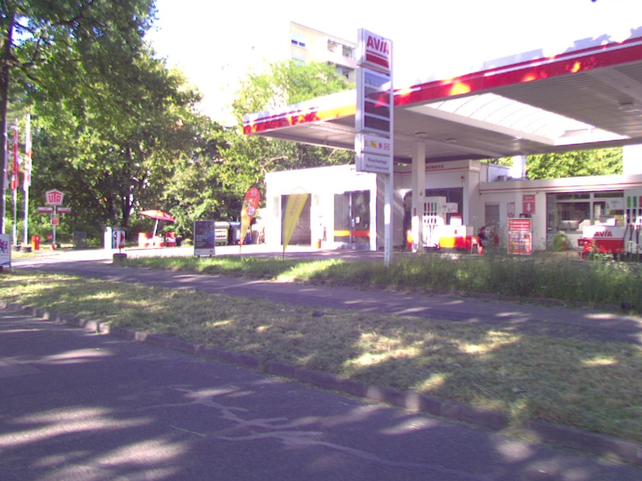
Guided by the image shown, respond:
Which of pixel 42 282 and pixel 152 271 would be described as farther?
pixel 152 271

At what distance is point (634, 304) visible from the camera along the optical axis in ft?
31.8

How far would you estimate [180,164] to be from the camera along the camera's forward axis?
3631cm

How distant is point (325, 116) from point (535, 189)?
12334 mm

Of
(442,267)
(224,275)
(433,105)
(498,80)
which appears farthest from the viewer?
(433,105)

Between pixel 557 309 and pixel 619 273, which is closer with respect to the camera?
pixel 557 309

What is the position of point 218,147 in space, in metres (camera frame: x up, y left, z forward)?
(6.62, 7.54, 41.19)

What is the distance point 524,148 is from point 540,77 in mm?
13511

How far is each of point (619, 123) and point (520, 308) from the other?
14511mm

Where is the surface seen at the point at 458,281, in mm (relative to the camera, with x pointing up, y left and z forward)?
(-831, -2914, 12285)

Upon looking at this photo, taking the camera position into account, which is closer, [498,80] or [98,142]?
[498,80]

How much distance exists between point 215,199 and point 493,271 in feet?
84.4

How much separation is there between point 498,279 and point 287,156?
3267 cm

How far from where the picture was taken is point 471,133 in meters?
23.2

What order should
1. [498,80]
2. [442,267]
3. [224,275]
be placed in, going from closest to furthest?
[442,267] → [498,80] → [224,275]

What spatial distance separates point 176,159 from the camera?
36.0m

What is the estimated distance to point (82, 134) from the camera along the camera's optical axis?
104 feet

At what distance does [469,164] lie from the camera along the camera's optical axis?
27409mm

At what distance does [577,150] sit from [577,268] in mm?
20378

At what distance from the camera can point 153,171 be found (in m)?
41.1

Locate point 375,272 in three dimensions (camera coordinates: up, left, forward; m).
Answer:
(-0.74, -1.30, 13.83)

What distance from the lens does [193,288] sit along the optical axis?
472 inches

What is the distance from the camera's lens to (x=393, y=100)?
1484 cm
